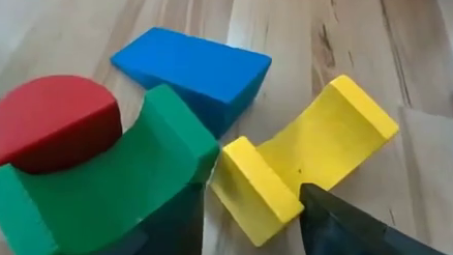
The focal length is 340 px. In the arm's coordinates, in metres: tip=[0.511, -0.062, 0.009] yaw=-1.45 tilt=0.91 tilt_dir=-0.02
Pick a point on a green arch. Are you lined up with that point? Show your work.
Green arch: pixel (98, 186)
Where the gripper would land if lowered vertically: (255, 200)
Offset right in the image ≈ -0.050 m
Offset up in the image ≈ 0.003 m
Image right, in the arm's axes = (cos(yaw), sin(yaw)) = (cos(-1.45), sin(-1.45)) = (0.121, -0.993)
Image up, in the arm's axes = (-sin(yaw), cos(yaw)) = (0.993, 0.121)
Move = offset right * image right + offset up * image up = -0.050 * (0.121, -0.993) + 0.003 * (0.993, 0.121) = (-0.003, 0.050) m
Target = tip + move = (0.511, -0.062) + (-0.003, 0.050) = (0.508, -0.012) m
Length of the move = sqrt((-0.003)^2 + 0.050^2) = 0.050 m
Lined up (within 0.02 m)? 0.050 >= 0.02, so no
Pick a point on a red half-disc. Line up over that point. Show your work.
Red half-disc: pixel (52, 134)
Where the gripper would land if lowered vertically: (255, 200)
Offset right in the image ≈ -0.061 m
Offset up in the image ≈ 0.009 m
Image right, in the arm's axes = (cos(yaw), sin(yaw)) = (cos(-1.45), sin(-1.45)) = (0.121, -0.993)
Image up, in the arm's axes = (-sin(yaw), cos(yaw)) = (0.993, 0.121)
Move = offset right * image right + offset up * image up = -0.061 * (0.121, -0.993) + 0.009 * (0.993, 0.121) = (0.002, 0.062) m
Target = tip + move = (0.511, -0.062) + (0.002, 0.062) = (0.513, 0.000) m
Length of the move = sqrt(0.002^2 + 0.062^2) = 0.062 m
Lined up before moving (within 0.02 m)? 0.062 >= 0.02, so no
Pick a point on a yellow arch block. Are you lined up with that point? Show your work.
Yellow arch block: pixel (306, 154)
Where the gripper would land if lowered vertically: (255, 200)
Offset right in the image ≈ 0.018 m
Offset up in the image ≈ 0.016 m
Image right, in the arm's axes = (cos(yaw), sin(yaw)) = (cos(-1.45), sin(-1.45)) = (0.121, -0.993)
Image up, in the arm's axes = (-sin(yaw), cos(yaw)) = (0.993, 0.121)
Move = offset right * image right + offset up * image up = 0.018 * (0.121, -0.993) + 0.016 * (0.993, 0.121) = (0.018, -0.016) m
Target = tip + move = (0.511, -0.062) + (0.018, -0.016) = (0.529, -0.078) m
Length of the move = sqrt(0.018^2 + (-0.016)^2) = 0.024 m
Lined up (within 0.02 m)? 0.024 >= 0.02, so no
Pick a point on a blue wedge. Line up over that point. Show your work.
Blue wedge: pixel (197, 66)
Where the gripper would land if lowered vertically: (255, 200)
Offset right in the image ≈ -0.022 m
Offset up in the image ≈ 0.052 m
Image right, in the arm's axes = (cos(yaw), sin(yaw)) = (cos(-1.45), sin(-1.45)) = (0.121, -0.993)
Image up, in the arm's axes = (-sin(yaw), cos(yaw)) = (0.993, 0.121)
Move = offset right * image right + offset up * image up = -0.022 * (0.121, -0.993) + 0.052 * (0.993, 0.121) = (0.049, 0.028) m
Target = tip + move = (0.511, -0.062) + (0.049, 0.028) = (0.560, -0.034) m
Length of the move = sqrt(0.049^2 + 0.028^2) = 0.056 m
Lined up before moving (within 0.02 m)? 0.056 >= 0.02, so no
